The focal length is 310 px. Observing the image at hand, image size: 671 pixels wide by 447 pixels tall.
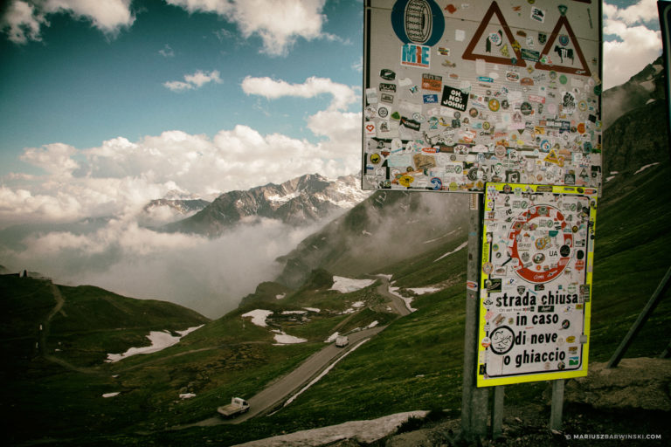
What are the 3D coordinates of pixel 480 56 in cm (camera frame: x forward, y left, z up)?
(630, -297, 344)

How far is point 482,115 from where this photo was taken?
20.7ft

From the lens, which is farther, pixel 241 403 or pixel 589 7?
pixel 241 403

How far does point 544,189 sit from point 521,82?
7.57ft

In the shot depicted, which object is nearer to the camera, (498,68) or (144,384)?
(498,68)

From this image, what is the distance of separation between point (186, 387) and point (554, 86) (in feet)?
244

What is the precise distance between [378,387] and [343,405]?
18.4ft

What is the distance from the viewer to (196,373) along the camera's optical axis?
70.3 meters

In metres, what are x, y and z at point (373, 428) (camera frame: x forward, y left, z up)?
(10.41, -1.29, -6.96)

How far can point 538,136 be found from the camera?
6484mm

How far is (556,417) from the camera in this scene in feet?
21.8

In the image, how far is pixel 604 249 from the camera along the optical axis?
62156 millimetres

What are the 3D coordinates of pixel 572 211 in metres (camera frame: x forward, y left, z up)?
(6.42, -4.98, 0.25)

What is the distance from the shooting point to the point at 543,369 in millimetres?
6379

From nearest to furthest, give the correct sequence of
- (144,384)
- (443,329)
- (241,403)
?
(241,403) → (443,329) → (144,384)

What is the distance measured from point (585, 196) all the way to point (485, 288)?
307 centimetres

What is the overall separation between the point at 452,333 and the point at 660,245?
119 ft

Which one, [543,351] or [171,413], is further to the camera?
[171,413]

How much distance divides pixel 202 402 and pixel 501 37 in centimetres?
5850

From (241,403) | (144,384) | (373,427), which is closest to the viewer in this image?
(373,427)

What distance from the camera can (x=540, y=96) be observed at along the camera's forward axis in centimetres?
648

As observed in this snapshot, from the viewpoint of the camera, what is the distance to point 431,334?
49.1 metres

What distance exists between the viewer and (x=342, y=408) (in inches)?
939
